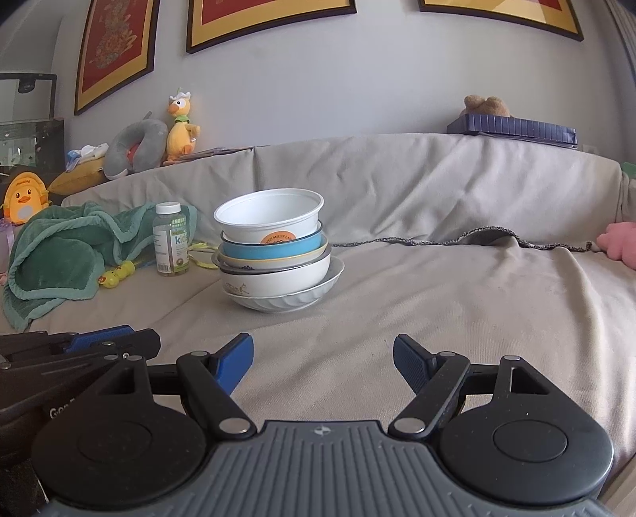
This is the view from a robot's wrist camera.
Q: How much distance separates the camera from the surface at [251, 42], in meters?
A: about 0.883 m
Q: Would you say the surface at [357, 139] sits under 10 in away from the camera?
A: no
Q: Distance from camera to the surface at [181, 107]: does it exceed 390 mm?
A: yes
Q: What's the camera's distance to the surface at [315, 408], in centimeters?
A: about 22.7 cm
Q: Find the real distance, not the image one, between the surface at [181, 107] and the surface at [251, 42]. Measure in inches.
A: about 14.7 in
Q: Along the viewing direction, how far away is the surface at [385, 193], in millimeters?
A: about 699 mm
